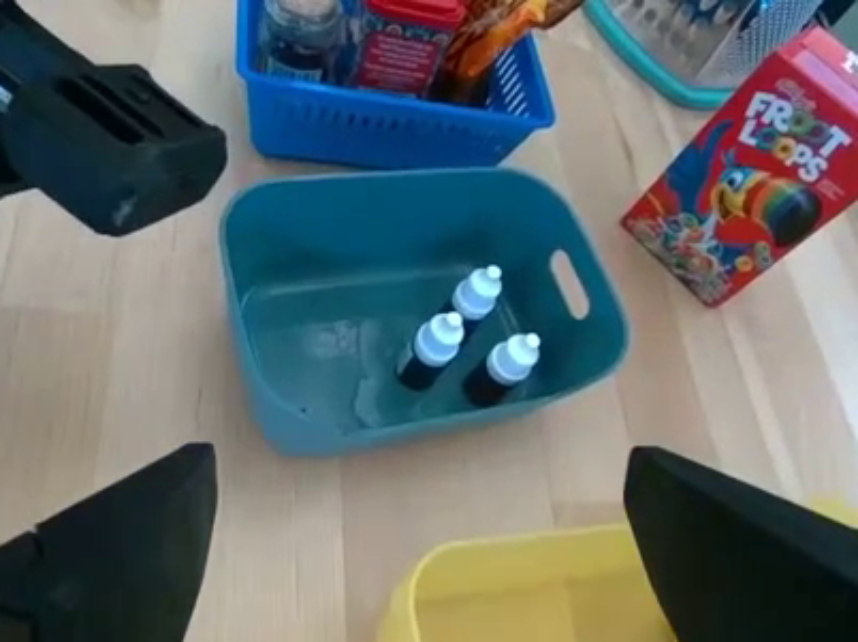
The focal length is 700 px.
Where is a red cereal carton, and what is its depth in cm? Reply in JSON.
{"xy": [816, 129], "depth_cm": 29.9}
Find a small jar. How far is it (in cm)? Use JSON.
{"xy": [304, 24], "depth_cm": 32.4}
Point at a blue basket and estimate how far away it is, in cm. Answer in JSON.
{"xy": [327, 124], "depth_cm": 32.4}
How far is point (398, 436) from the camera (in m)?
0.26
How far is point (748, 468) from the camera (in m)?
0.34
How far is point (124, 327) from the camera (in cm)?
28.9
